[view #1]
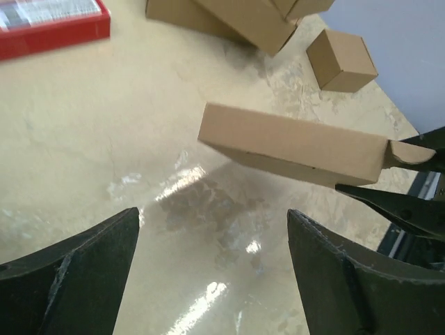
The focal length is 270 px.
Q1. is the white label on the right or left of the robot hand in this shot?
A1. Left.

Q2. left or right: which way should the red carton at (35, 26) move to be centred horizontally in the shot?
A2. Right.

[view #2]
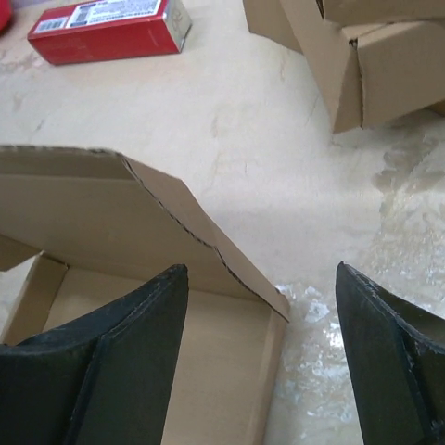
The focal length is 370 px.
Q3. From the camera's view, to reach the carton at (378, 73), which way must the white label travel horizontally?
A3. Right.

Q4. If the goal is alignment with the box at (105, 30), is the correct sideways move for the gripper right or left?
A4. Left.

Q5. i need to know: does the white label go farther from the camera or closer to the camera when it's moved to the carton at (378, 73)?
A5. Closer.

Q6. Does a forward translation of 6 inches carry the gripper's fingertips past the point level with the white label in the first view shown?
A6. No.

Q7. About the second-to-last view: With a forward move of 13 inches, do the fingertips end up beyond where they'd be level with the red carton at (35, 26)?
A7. Yes.

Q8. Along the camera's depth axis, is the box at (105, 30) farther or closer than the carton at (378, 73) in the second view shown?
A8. Farther.

